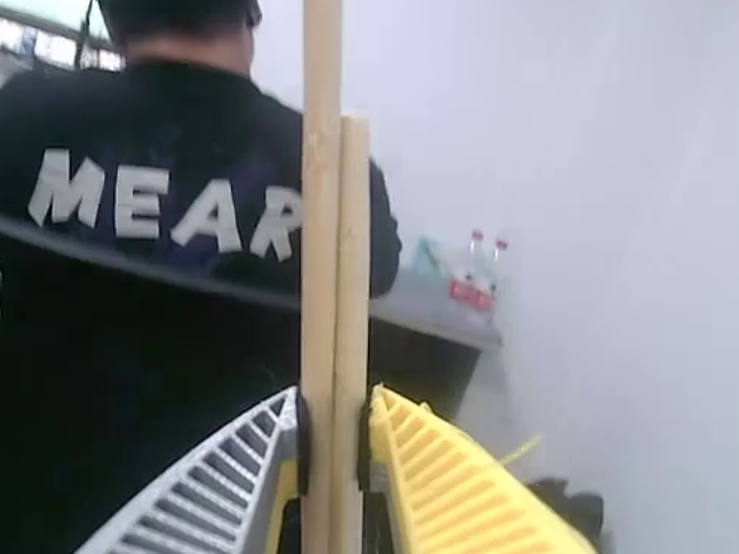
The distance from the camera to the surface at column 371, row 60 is 176.1 cm.
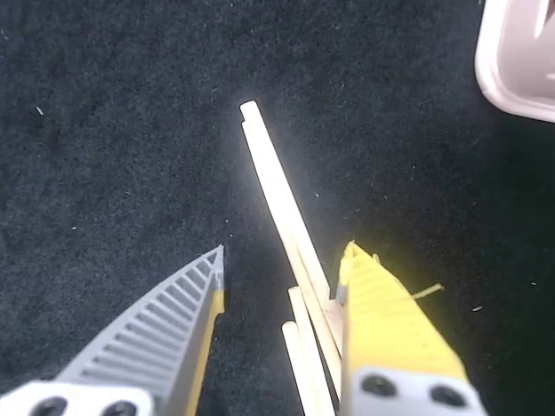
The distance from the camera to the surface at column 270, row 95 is 15.2 cm.
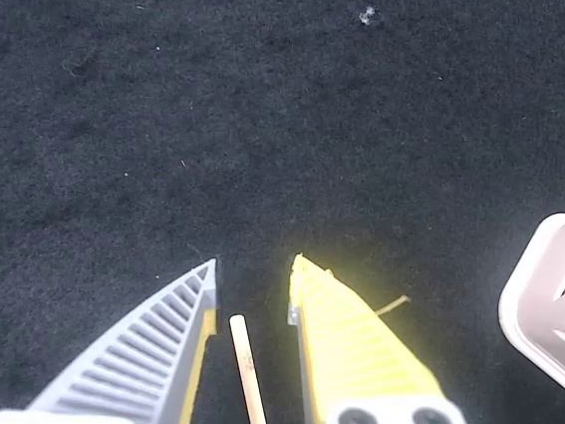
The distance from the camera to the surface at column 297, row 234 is 19.4 cm.
